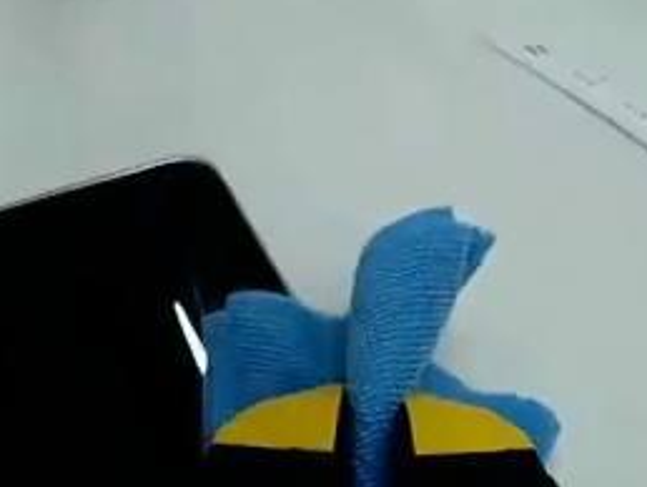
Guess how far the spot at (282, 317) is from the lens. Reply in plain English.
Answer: Along the camera's viewing axis, the spot at (282, 317) is 13.3 centimeters out.
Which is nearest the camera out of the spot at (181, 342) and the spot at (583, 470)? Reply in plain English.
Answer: In the depth comparison of the spot at (181, 342) and the spot at (583, 470), the closer one is the spot at (583, 470).
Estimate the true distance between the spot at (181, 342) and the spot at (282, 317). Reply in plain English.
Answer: The distance of the spot at (181, 342) from the spot at (282, 317) is about 3.5 centimeters.
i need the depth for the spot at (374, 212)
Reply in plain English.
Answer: In this image, the depth of the spot at (374, 212) is roughly 19.7 centimeters.
